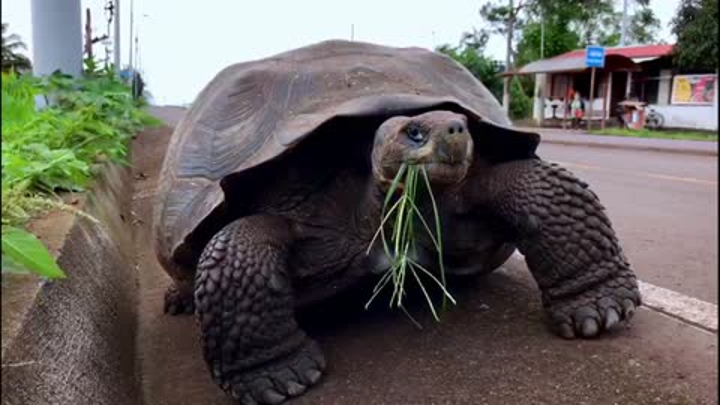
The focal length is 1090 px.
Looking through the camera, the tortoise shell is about 2.50 m away.
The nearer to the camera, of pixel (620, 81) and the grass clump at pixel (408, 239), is pixel (620, 81).
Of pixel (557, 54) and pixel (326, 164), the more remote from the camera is pixel (326, 164).
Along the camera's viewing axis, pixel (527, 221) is 2.45 m out.
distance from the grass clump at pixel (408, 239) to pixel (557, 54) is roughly 0.71 m
